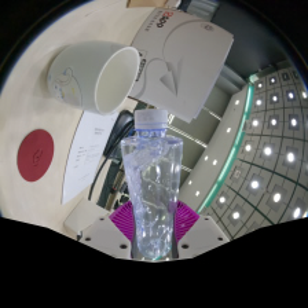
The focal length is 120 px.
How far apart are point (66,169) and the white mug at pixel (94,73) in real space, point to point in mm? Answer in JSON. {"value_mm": 242}
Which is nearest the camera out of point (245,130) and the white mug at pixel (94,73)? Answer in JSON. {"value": "white mug at pixel (94,73)"}
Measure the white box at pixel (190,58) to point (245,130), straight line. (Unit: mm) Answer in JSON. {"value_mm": 3636}
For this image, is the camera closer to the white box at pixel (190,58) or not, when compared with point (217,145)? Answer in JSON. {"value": true}
